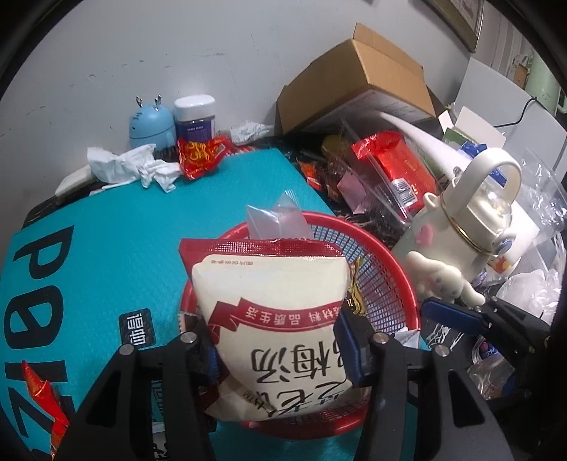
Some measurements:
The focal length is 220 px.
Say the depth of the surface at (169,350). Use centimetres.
Around 6.6cm.
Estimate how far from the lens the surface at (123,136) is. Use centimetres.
Around 28.9cm.
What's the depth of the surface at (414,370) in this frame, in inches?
Around 2.4in.
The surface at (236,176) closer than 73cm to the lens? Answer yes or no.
Yes.
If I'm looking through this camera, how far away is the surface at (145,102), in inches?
Around 10.6in.
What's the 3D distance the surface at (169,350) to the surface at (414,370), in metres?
Around 0.094m.
